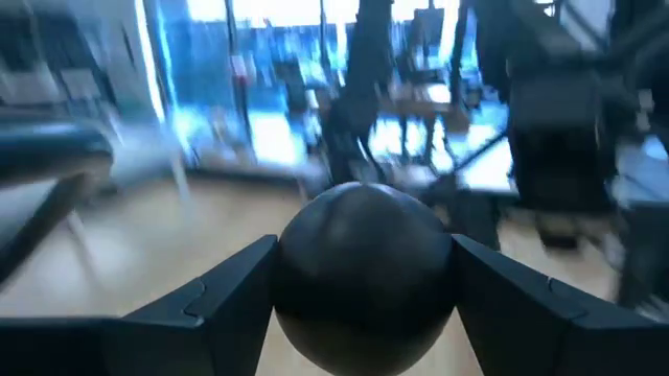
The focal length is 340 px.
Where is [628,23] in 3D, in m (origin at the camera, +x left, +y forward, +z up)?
(-0.341, 0.392, 0.196)

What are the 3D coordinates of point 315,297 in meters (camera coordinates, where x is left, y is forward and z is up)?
(0.005, 0.084, -0.026)

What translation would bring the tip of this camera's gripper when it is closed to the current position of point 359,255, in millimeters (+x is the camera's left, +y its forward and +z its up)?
(5, -26, 3)

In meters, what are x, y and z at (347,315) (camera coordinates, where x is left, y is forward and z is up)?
(-0.003, 0.082, -0.030)

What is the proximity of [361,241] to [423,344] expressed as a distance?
0.102 feet

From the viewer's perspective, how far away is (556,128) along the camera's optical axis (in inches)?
7.51

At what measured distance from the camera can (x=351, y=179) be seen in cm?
56.5

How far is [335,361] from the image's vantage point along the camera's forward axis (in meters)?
0.086

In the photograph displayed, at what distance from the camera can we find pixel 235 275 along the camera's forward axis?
0.246ft

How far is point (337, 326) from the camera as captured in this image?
83mm

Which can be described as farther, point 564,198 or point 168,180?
point 168,180

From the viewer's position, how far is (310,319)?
0.280 ft

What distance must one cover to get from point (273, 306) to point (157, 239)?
40.3cm

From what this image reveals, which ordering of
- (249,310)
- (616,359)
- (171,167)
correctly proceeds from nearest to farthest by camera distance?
(616,359) < (249,310) < (171,167)

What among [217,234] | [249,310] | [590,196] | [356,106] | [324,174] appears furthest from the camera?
[324,174]

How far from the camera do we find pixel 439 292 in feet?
0.284

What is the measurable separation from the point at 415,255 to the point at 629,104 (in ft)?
0.761

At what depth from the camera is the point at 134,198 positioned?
0.552 metres

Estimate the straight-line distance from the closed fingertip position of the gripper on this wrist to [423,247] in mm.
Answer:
26

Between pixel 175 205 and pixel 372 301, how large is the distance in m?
0.524

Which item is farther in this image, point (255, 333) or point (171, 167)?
point (171, 167)

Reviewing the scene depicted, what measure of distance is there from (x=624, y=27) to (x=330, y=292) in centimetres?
50.9

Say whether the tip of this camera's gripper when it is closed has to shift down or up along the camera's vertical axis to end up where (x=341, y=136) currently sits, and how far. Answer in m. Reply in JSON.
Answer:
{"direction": "up", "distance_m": 0.107}

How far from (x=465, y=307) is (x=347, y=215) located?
4.1 centimetres

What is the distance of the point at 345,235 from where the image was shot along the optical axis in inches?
3.39

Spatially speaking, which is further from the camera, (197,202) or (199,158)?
(199,158)

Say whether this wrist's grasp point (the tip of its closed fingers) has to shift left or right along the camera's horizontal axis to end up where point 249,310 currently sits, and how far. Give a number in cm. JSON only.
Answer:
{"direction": "left", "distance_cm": 3.0}
